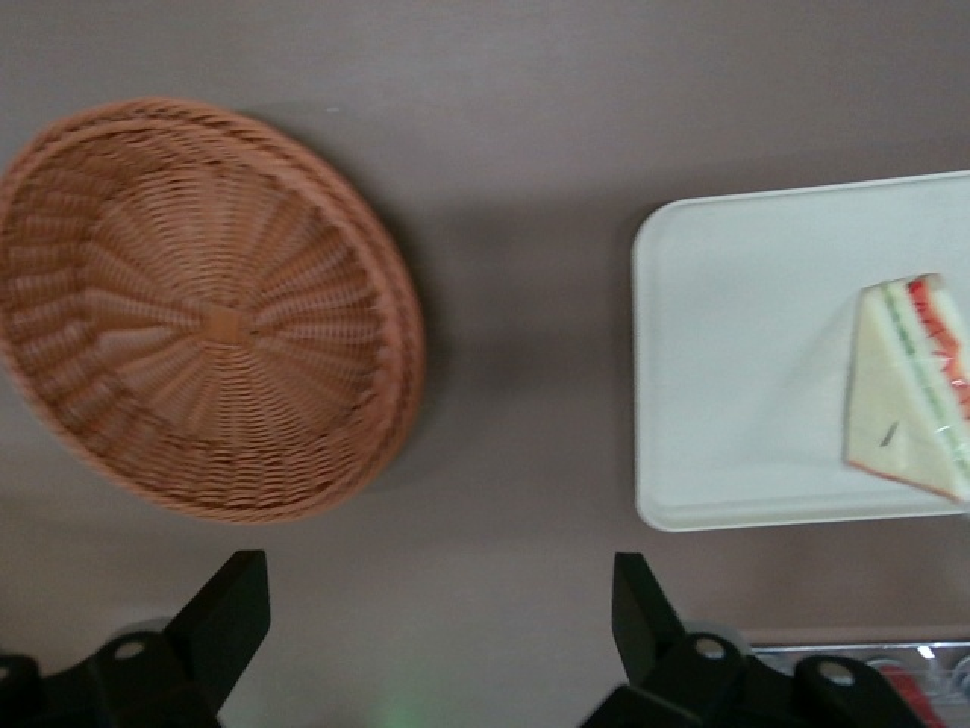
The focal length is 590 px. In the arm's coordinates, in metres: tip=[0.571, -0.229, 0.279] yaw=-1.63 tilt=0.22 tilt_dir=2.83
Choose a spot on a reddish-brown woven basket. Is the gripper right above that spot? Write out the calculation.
Reddish-brown woven basket: at (212, 310)
Spot straight below the gripper: (490, 301)
Offset right in the picture ~ -0.198 m
Offset up in the picture ~ -0.004 m
Picture right, in the arm's axes = (cos(yaw), sin(yaw)) = (cos(-1.63), sin(-1.63)) = (-0.059, -0.998)
Picture up, in the arm's axes = (-sin(yaw), cos(yaw)) = (0.998, -0.059)
Move = offset right * picture right + offset up * picture up = -0.198 * (-0.059, -0.998) + (-0.004) * (0.998, -0.059) = (0.008, 0.198) m
Goal = tip + move = (0.571, -0.229) + (0.008, 0.198) = (0.579, -0.031) m
Distance to move = sqrt(0.008**2 + 0.198**2) = 0.198 m
Lined up (within 0.02 m)? 0.198 >= 0.02, so no
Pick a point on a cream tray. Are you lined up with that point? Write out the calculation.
Cream tray: at (728, 349)
Spot straight below the gripper: (490, 301)
Offset right in the picture ~ 0.171 m
Offset up in the picture ~ -0.036 m
Picture right, in the arm's axes = (cos(yaw), sin(yaw)) = (cos(-1.63), sin(-1.63)) = (-0.059, -0.998)
Picture up, in the arm's axes = (-sin(yaw), cos(yaw)) = (0.998, -0.059)
Move = offset right * picture right + offset up * picture up = 0.171 * (-0.059, -0.998) + (-0.036) * (0.998, -0.059) = (-0.046, -0.169) m
Goal = tip + move = (0.571, -0.229) + (-0.046, -0.169) = (0.525, -0.398) m
Distance to move = sqrt((-0.046)**2 + (-0.169)**2) = 0.175 m
Lined up (within 0.02 m)? 0.175 >= 0.02, so no
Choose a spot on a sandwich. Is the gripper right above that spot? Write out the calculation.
Sandwich: at (914, 387)
Spot straight below the gripper: (490, 301)
Offset right in the picture ~ 0.309 m
Offset up in the picture ~ -0.064 m
Picture right, in the arm's axes = (cos(yaw), sin(yaw)) = (cos(-1.63), sin(-1.63)) = (-0.059, -0.998)
Picture up, in the arm's axes = (-sin(yaw), cos(yaw)) = (0.998, -0.059)
Move = offset right * picture right + offset up * picture up = 0.309 * (-0.059, -0.998) + (-0.064) * (0.998, -0.059) = (-0.082, -0.305) m
Goal = tip + move = (0.571, -0.229) + (-0.082, -0.305) = (0.489, -0.534) m
Distance to move = sqrt((-0.082)**2 + (-0.305)**2) = 0.316 m
Lined up (within 0.02 m)? 0.316 >= 0.02, so no
